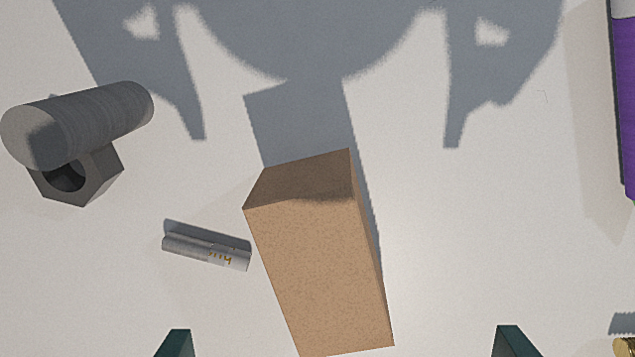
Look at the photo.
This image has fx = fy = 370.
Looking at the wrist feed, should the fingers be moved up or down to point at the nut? up
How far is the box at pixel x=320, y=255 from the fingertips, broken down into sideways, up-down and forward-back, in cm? left by 0.7; up by 1.7; forward by 2.7
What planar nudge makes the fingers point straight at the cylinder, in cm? left by 8.6; up by 6.9
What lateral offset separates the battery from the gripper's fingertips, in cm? left by 6.4
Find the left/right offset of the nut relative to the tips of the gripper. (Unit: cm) left by 12.6
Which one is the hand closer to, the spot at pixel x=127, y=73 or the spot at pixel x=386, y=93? spot at pixel x=386, y=93
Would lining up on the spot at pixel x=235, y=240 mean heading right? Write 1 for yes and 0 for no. 0
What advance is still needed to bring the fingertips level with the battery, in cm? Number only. 6.5
